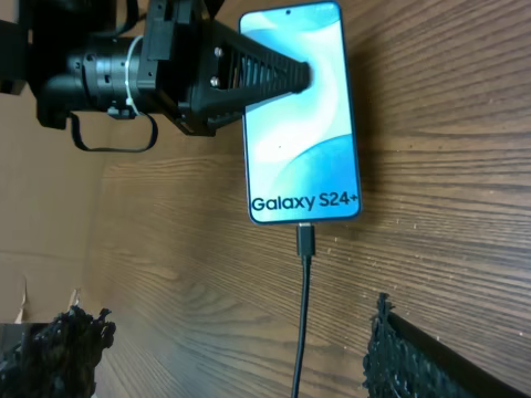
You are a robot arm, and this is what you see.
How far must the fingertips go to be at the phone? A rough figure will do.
18 centimeters

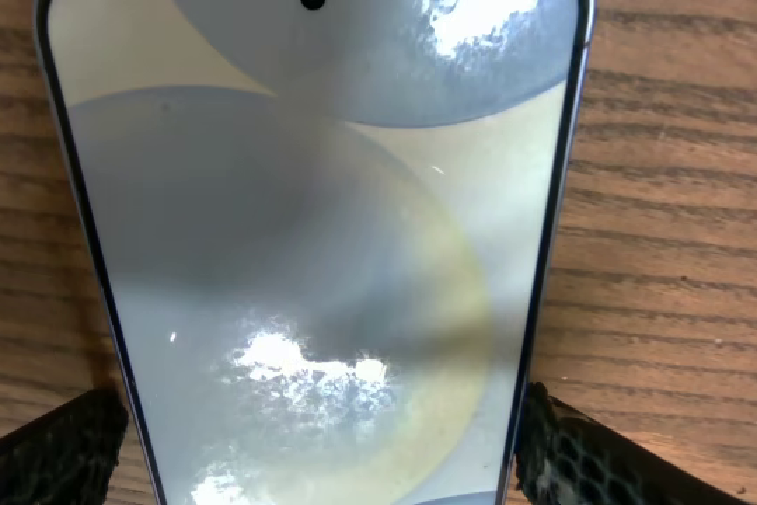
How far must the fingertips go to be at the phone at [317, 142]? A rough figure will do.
6 centimeters

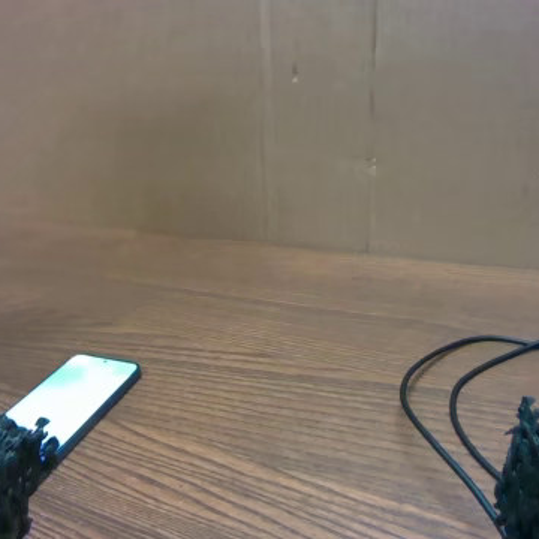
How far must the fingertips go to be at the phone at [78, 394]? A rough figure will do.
36 centimeters

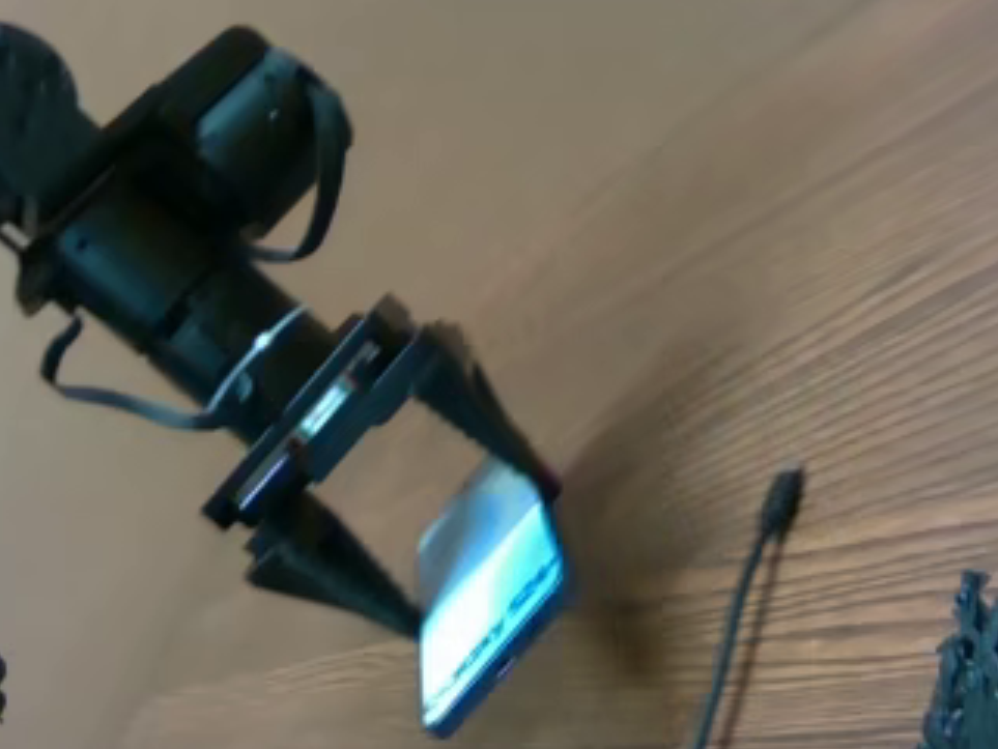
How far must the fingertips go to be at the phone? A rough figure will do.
30 centimeters

